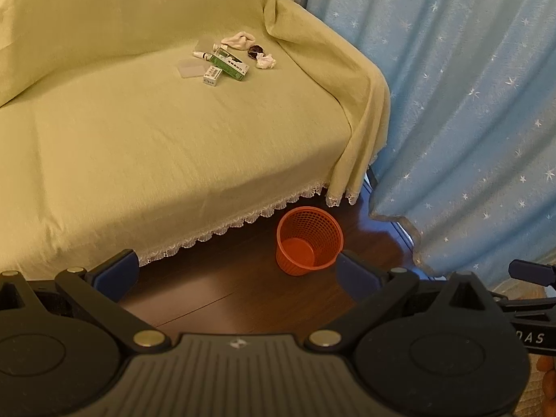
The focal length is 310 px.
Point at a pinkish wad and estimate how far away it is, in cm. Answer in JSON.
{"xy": [239, 40], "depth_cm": 92.9}
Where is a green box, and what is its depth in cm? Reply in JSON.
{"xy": [231, 63], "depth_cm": 84.6}
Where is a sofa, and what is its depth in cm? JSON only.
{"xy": [104, 133], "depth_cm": 72.2}
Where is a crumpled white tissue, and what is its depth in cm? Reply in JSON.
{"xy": [266, 61], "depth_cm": 90.2}
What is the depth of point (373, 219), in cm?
109.9
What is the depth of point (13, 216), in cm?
57.6
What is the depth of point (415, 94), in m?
0.80
